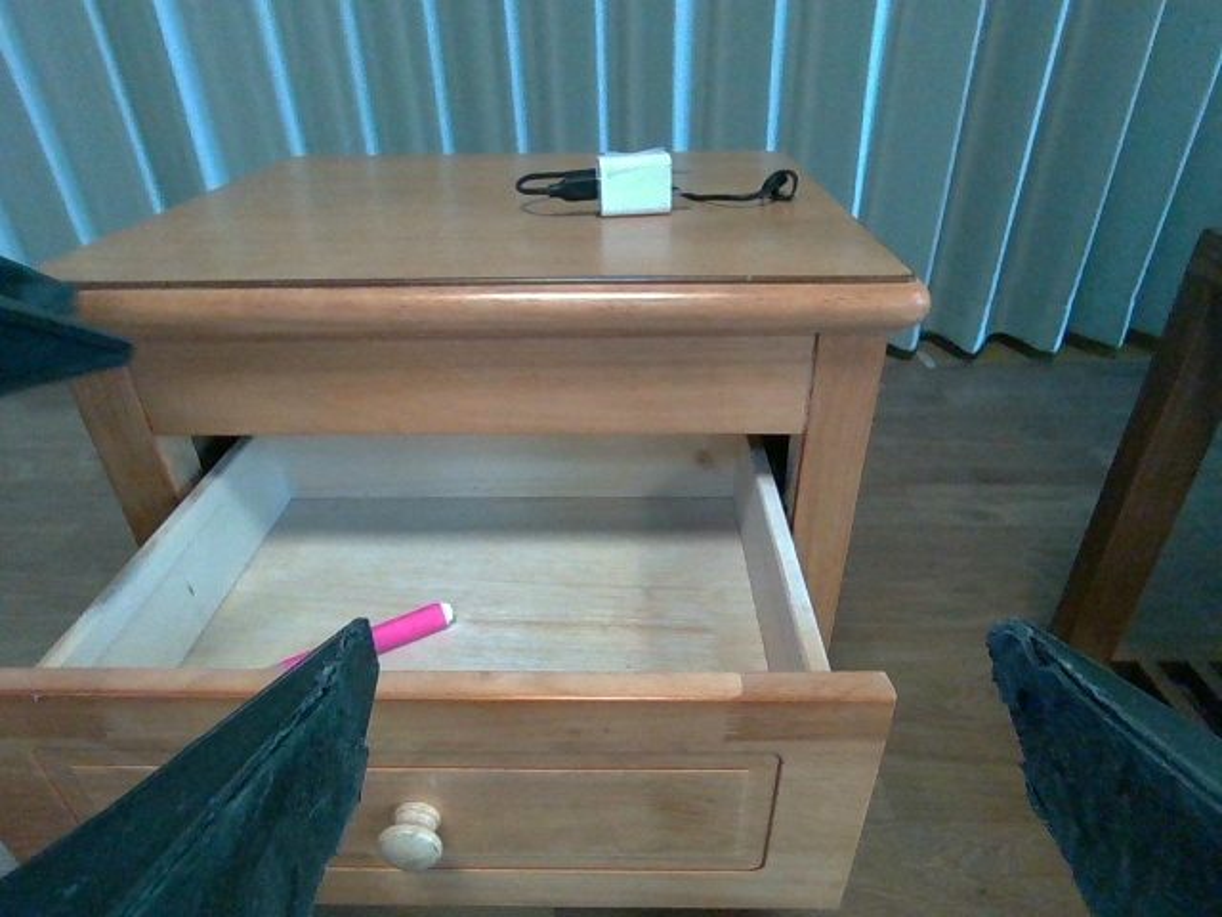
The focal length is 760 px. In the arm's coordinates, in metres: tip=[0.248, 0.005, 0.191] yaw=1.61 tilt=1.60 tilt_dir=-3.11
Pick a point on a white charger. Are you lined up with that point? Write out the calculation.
White charger: pixel (636, 184)
Spot straight below the gripper: below the picture
Offset right in the picture ~ 0.009 m
Offset up in the picture ~ 0.440 m
Picture right, in the arm's axes = (cos(yaw), sin(yaw)) = (cos(1.61), sin(1.61)) = (-0.039, 0.999)
Picture up, in the arm's axes = (-sin(yaw), cos(yaw)) = (-0.999, -0.039)
Move = offset right * picture right + offset up * picture up = 0.009 * (-0.039, 0.999) + 0.440 * (-0.999, -0.039) = (-0.440, -0.008) m
Target = tip + move = (0.248, 0.005) + (-0.440, -0.008) = (-0.192, -0.003) m
Distance to move = sqrt((-0.440)**2 + (-0.008)**2) = 0.440 m
Lined up (within 0.02 m)? 0.440 >= 0.02, so no
